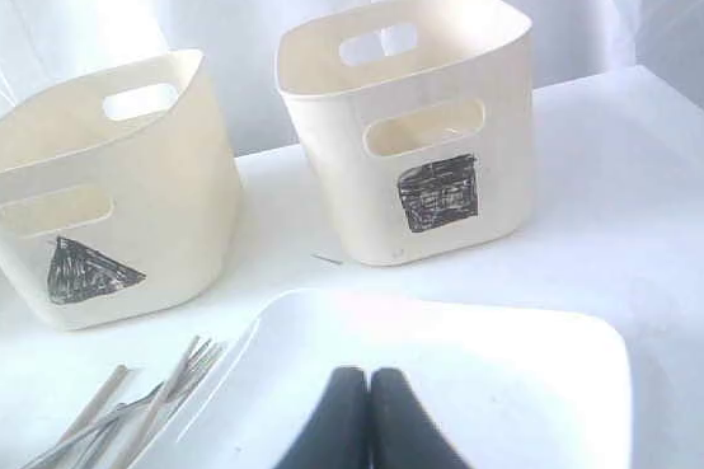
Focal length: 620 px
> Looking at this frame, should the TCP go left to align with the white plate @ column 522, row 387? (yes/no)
No.
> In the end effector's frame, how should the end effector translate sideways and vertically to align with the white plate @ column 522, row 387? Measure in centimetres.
right by 7.9; down by 9.6
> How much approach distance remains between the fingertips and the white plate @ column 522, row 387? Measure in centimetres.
15.7
